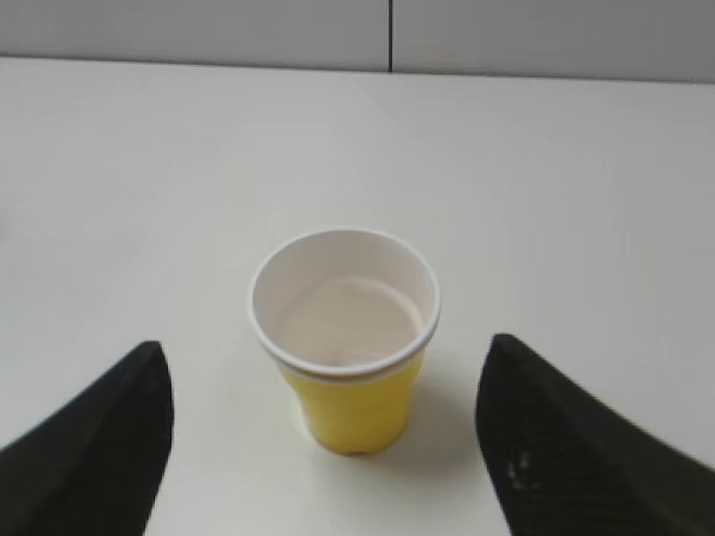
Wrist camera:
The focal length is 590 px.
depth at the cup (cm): 25
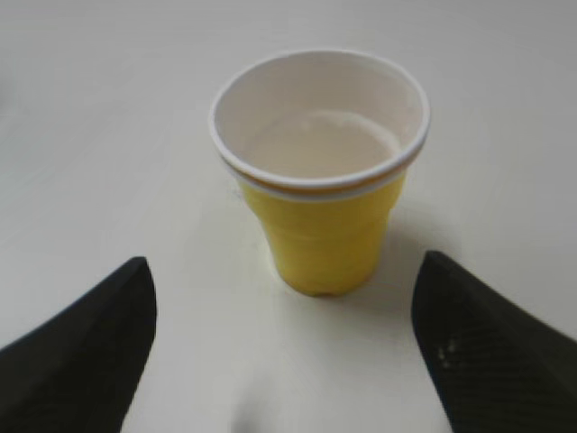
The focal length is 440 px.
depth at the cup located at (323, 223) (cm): 13
